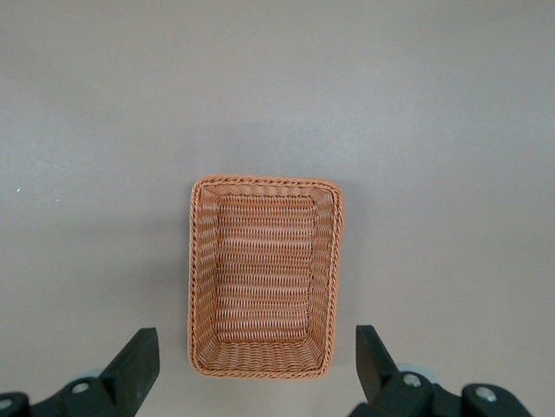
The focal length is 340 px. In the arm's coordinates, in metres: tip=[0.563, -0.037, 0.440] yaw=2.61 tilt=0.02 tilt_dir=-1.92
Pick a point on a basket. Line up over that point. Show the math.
Basket: pixel (266, 232)
Where the gripper would land: (272, 221)
Error right in the image ≈ -0.010 m
Error up in the image ≈ -0.019 m
Image right, in the arm's axes = (cos(yaw), sin(yaw)) = (cos(2.61), sin(2.61)) = (-0.862, 0.507)
Image up, in the arm's axes = (-sin(yaw), cos(yaw)) = (-0.507, -0.862)
Move = error right × image right + error up × image up = -0.010 × (-0.862, 0.507) + (-0.019) × (-0.507, -0.862) = (0.018, 0.011) m
Target = tip + move = (0.563, -0.037) + (0.018, 0.011) = (0.581, -0.026) m
Length of the move = √(0.018² + 0.011²) = 0.021 m
Lined up to begin with (within 0.02 m)? 0.021 ≥ 0.02, so no
